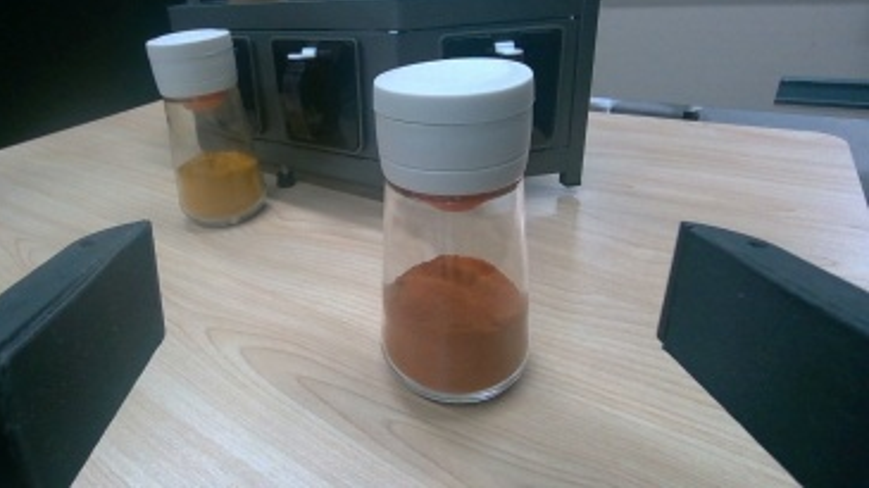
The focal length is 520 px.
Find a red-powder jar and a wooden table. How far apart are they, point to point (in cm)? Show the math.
Red-powder jar: pixel (455, 232), depth ~ 20.7 cm
Wooden table: pixel (253, 382), depth ~ 26.9 cm
Offset across the image ~ 12.4 cm
Depth offset = 26.9 - 20.7 = 6.2 cm
Distance = sqrt(offset across the image**2 + depth offset**2) = sqrt(12.4**2 + 6.2**2) = 13.9 cm
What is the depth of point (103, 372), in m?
0.075
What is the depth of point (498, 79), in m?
0.190
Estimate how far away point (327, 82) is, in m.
0.412
